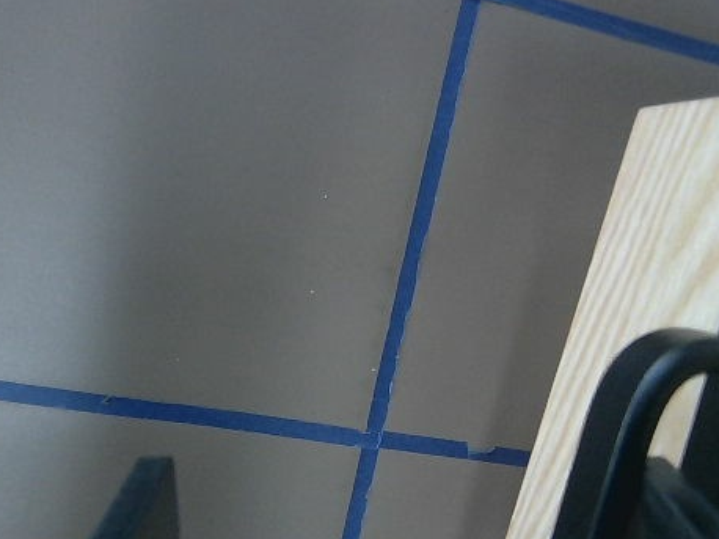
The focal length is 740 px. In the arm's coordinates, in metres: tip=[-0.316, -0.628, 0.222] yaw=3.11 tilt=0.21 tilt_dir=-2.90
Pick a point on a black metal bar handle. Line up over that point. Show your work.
Black metal bar handle: at (597, 508)
Going straight down, the gripper lands at: (290, 314)
Error right in the picture ≈ 0.028 m
Error up in the picture ≈ 0.005 m, after correcting for the viewing angle (in raw pixels, the point is below the landing spot)
Picture right, in the arm's axes = (cos(yaw), sin(yaw)) = (cos(3.11), sin(3.11)) = (-1.000, 0.032)
Picture up, in the arm's axes = (-sin(yaw), cos(yaw)) = (-0.032, -1.000)
Move = error right × picture right + error up × picture up = 0.028 × (-1.000, 0.032) + 0.005 × (-0.032, -1.000) = (-0.028, -0.004) m
Target = tip + move = (-0.316, -0.628) + (-0.028, -0.004) = (-0.344, -0.632) m
Distance to move = √((-0.028)² + (-0.004)²) = 0.028 m
Lined up before the move (within 0.02 m)? 0.028 ≥ 0.02, so no
